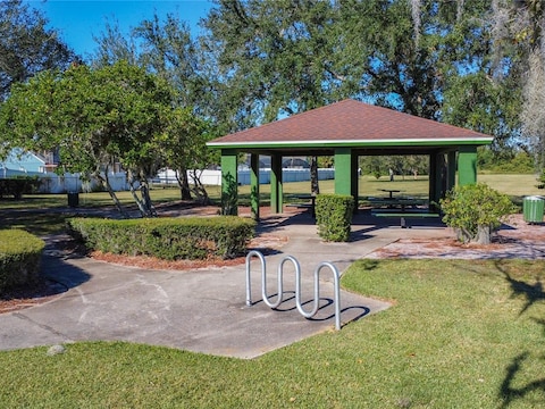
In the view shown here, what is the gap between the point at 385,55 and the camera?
70.7ft

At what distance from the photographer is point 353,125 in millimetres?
15469

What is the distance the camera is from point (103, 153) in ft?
41.6

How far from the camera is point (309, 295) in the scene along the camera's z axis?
735 cm

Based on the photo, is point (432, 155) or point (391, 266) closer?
point (391, 266)

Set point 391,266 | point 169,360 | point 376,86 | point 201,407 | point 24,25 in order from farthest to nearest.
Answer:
point 376,86, point 24,25, point 391,266, point 169,360, point 201,407

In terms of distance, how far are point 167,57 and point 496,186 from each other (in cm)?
2935

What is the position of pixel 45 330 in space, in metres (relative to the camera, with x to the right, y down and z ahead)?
(-2.63, 1.46, 5.87)

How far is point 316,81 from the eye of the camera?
75.9 ft

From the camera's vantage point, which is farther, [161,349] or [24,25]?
[24,25]

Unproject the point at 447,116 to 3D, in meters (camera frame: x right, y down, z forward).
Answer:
(6.84, -3.43, 20.00)

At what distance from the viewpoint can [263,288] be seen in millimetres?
6726

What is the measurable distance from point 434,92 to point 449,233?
1128cm

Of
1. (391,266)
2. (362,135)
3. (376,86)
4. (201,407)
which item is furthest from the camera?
(376,86)

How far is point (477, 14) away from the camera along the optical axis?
17079 millimetres

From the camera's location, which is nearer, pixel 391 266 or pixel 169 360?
pixel 169 360

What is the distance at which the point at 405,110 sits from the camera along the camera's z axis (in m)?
23.4

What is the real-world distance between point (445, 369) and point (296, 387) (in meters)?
1.38

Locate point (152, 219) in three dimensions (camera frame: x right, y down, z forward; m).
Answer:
(-2.43, 0.31, 10.30)

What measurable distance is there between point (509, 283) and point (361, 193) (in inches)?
1203

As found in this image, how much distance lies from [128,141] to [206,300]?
6059 mm

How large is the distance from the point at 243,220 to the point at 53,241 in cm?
614

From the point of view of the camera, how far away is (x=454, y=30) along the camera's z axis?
63.3ft
